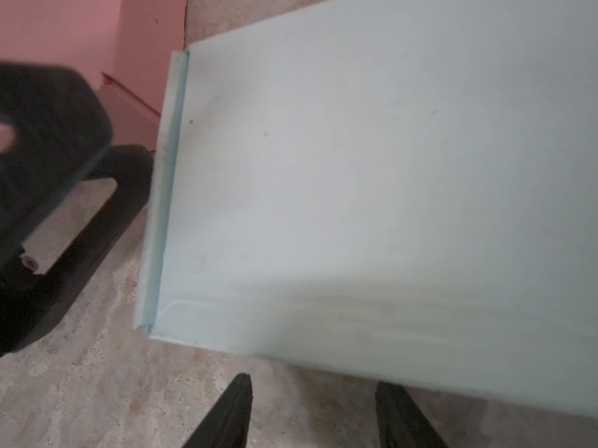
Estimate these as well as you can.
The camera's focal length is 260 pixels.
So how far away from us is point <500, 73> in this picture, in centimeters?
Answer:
7.5 centimeters
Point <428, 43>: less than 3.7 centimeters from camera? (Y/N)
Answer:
N
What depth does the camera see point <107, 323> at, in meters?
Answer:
0.156 meters
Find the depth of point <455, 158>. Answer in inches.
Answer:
3.0 inches
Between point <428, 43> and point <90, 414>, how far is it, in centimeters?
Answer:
22.8 centimeters
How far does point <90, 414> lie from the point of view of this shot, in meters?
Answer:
0.147 meters
